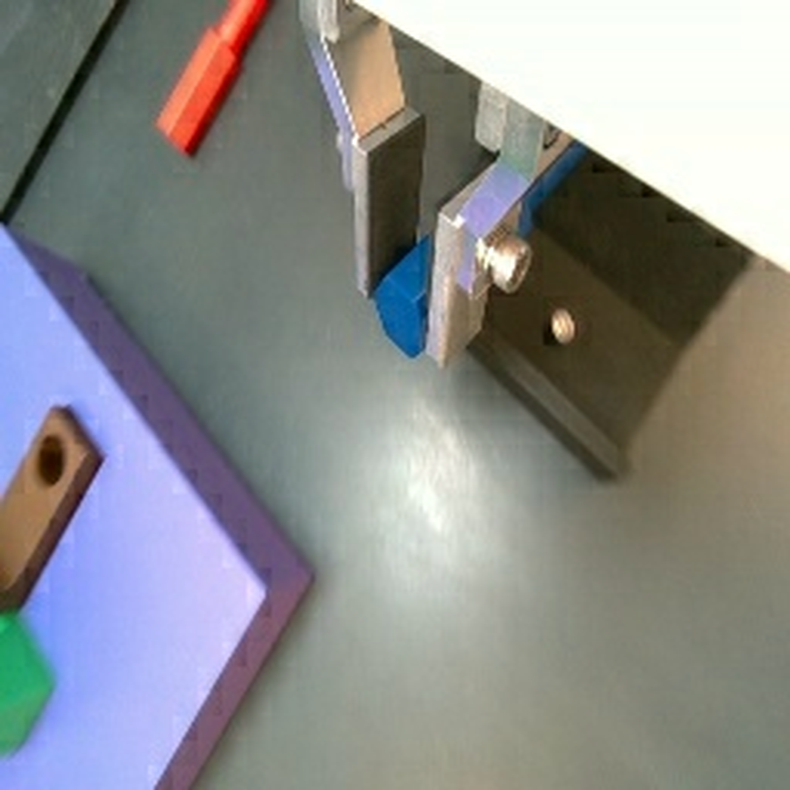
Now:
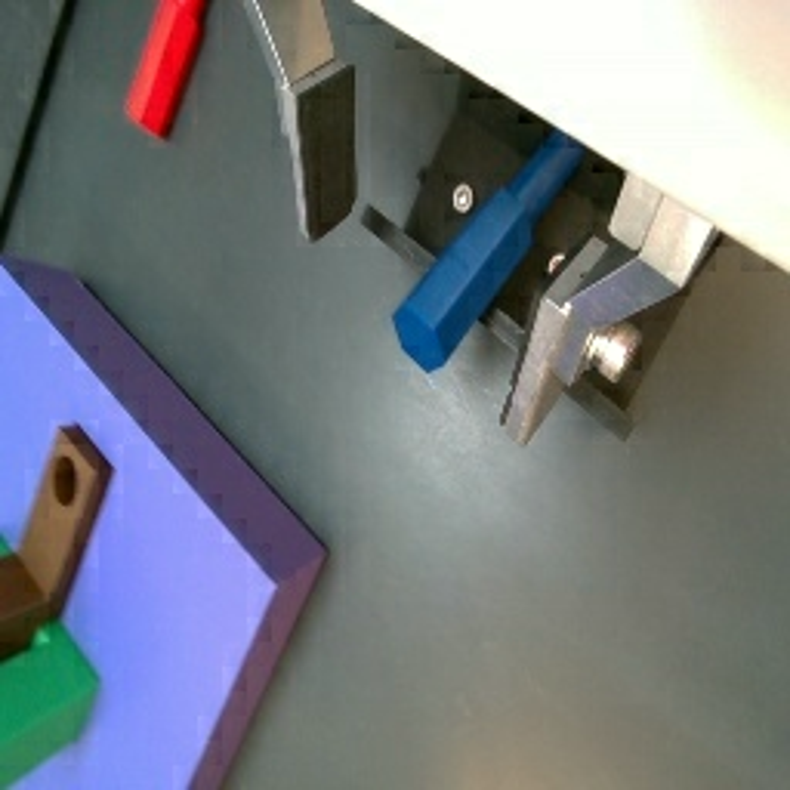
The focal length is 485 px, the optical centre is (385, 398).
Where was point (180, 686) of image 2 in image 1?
[149, 693]
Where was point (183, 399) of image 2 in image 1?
[179, 404]
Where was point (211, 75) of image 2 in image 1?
[243, 107]
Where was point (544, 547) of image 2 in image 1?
[532, 592]
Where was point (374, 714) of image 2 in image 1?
[347, 752]
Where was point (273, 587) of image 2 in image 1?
[262, 596]
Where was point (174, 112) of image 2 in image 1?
[202, 133]
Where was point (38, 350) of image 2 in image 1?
[39, 328]
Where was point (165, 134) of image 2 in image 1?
[190, 152]
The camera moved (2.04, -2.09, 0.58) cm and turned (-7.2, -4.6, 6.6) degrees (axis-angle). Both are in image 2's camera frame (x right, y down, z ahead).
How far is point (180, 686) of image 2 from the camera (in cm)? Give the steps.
Match in image 1: (149, 693)
Lens distortion: small, but non-square pixels can throw off triangulation
Depth ≈ 22.8 cm
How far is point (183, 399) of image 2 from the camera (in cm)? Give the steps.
Match in image 1: (179, 404)
Lens distortion: small
Without the rotation = (179, 404) rotated by (7.2, 4.6, -6.6) degrees = (221, 365)
Disparity in x = 221 - 183 = 38 px
Pixels from centre = 221 - 385 = -164 px
Depth = (focal length × move right - pixels from centre × move ahead) / disparity = (485 × 2.04 - (-164) × 0.58) / 38 = (989.4 - (-95.12)) / 38 = 1084.52 / 38 = 28.5 cm
